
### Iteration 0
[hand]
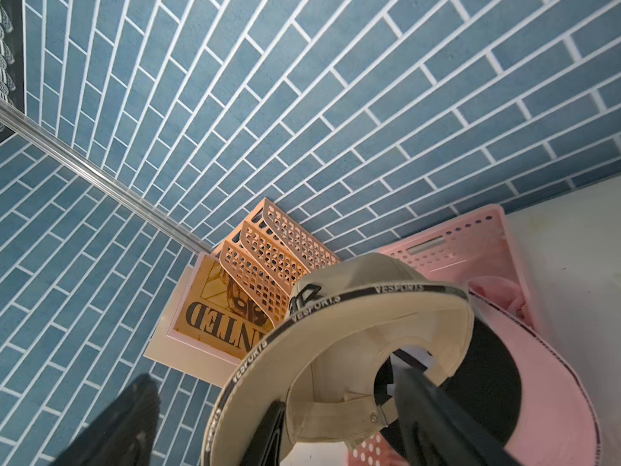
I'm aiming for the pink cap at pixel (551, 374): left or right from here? right

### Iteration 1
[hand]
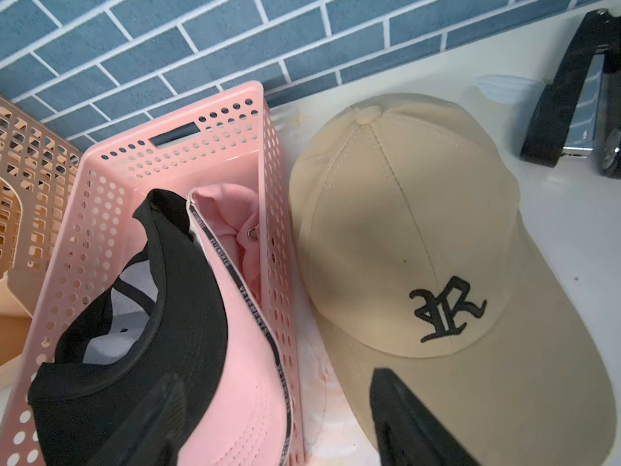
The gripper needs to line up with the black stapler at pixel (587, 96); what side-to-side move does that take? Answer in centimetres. right: 26.9 centimeters
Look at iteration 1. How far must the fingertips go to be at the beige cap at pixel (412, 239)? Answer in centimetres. 13.7 centimeters
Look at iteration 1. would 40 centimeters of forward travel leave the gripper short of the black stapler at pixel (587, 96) no
